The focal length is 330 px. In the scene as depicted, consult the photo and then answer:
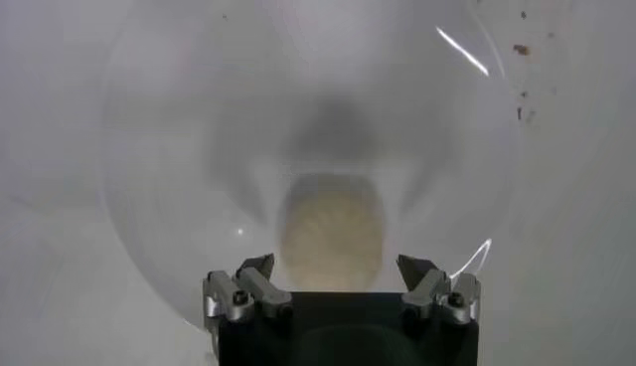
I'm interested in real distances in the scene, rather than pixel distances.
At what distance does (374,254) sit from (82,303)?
23.2cm

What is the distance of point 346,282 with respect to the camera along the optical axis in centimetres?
26.7

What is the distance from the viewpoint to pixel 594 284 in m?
0.31

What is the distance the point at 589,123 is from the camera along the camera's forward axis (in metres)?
0.30

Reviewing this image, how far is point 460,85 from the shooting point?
0.26 meters

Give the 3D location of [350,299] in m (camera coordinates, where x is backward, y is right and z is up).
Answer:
(-0.160, 0.014, -0.057)

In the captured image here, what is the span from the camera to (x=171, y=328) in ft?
0.85

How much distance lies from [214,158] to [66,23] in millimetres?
145

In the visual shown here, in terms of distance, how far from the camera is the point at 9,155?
23.8cm

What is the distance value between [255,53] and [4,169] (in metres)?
0.20

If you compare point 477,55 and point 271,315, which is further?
point 477,55

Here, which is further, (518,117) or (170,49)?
(518,117)

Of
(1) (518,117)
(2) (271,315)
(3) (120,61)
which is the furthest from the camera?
(1) (518,117)

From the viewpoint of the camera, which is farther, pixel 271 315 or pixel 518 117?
pixel 518 117

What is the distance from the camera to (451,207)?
27.8cm

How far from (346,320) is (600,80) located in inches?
12.91

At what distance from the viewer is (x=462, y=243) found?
0.919ft

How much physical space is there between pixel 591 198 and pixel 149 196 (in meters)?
0.39

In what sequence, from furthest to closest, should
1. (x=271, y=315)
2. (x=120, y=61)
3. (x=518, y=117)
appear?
(x=518, y=117)
(x=120, y=61)
(x=271, y=315)

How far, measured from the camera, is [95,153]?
245 mm

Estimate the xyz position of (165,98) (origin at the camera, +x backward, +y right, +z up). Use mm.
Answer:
(-241, -116, 64)

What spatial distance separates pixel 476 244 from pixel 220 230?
0.707 ft

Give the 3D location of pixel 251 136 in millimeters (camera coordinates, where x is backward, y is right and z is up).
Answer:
(-256, -55, 37)
